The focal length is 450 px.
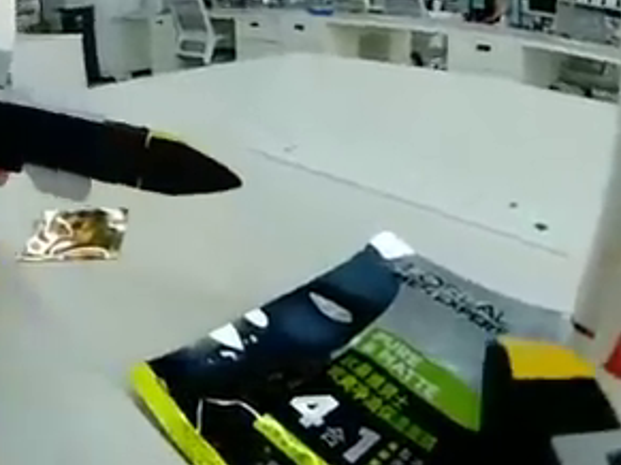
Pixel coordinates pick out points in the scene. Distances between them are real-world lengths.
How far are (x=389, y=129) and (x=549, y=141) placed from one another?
0.615 feet

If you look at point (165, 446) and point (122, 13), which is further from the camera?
point (122, 13)

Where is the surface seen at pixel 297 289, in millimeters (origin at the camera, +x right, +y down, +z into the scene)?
(-6, 27, 213)

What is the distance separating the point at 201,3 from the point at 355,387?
3.415 m

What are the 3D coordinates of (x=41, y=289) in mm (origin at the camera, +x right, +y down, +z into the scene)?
(-137, 35, 203)

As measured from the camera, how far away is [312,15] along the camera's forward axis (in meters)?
2.466

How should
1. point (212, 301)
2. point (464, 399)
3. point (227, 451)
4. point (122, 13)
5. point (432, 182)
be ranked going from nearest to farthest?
point (227, 451) < point (464, 399) < point (212, 301) < point (432, 182) < point (122, 13)

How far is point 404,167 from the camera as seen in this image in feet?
1.208

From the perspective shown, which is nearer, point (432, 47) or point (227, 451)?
point (227, 451)

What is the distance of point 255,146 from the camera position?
40.8 cm

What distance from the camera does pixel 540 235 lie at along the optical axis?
0.271 metres

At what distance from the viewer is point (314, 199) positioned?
12.38 inches

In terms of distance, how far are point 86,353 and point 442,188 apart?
10.52 inches

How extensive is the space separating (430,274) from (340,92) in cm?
44.7

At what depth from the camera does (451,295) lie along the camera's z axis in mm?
216

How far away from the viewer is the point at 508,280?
0.231 metres

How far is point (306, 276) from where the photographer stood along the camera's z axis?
0.769 feet

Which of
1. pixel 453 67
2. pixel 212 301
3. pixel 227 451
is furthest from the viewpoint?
pixel 453 67

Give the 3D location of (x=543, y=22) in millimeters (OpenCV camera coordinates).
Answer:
(2515, -1991, 3837)

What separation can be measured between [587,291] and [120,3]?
180.61 inches

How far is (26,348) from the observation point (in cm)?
16.6

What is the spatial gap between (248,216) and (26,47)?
193.7 centimetres

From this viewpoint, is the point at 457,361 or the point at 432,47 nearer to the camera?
the point at 457,361
